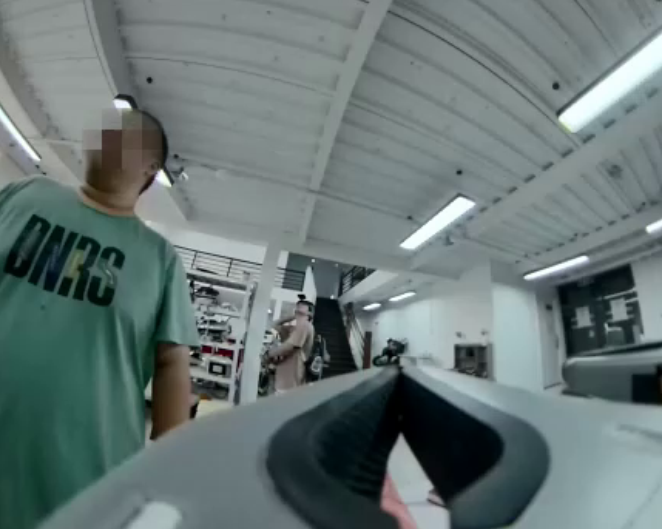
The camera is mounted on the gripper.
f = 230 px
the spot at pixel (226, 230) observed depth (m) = 3.64
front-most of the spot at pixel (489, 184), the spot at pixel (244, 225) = spot at pixel (489, 184)
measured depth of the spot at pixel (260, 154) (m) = 2.18
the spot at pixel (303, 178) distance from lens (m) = 2.43
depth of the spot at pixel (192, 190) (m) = 2.94
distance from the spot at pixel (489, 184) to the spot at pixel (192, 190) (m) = 3.60
